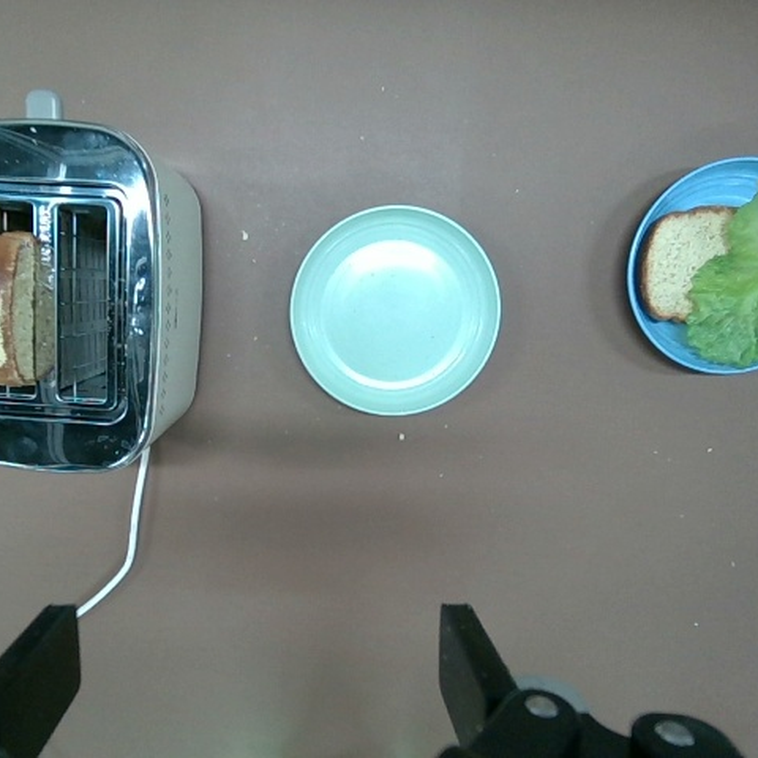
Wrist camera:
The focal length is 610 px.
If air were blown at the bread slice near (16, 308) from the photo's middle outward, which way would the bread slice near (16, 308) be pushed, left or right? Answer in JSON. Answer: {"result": "left"}
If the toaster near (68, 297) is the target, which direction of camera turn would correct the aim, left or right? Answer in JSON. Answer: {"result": "left"}
